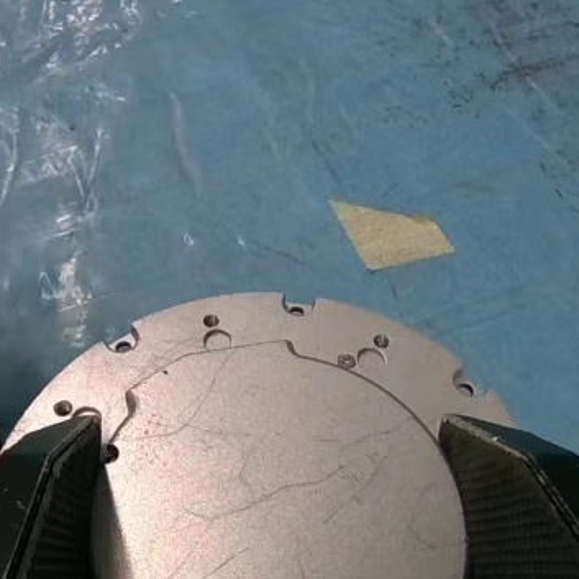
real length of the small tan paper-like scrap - 2.9 cm
